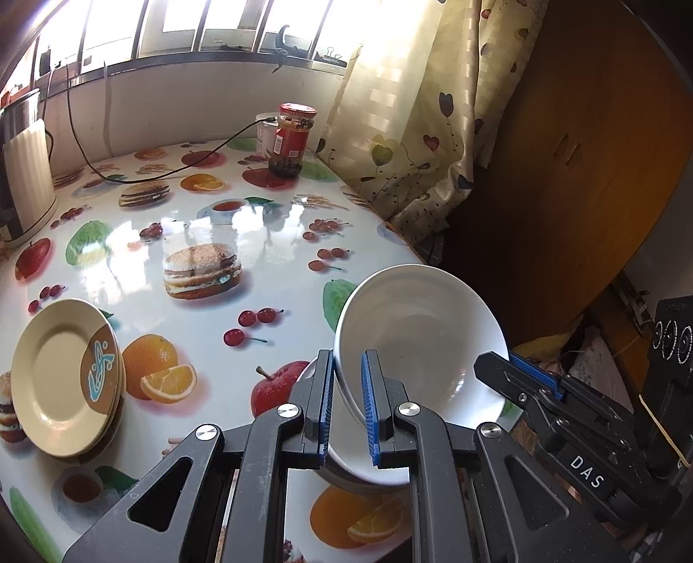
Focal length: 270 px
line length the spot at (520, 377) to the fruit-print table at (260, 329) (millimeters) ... 225
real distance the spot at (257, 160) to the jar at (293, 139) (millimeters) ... 120
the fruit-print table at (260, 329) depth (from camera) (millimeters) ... 252
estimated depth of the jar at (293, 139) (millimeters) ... 403
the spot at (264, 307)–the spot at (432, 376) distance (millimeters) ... 183
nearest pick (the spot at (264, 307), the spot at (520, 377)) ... spot at (520, 377)
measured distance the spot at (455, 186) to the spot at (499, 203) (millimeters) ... 391
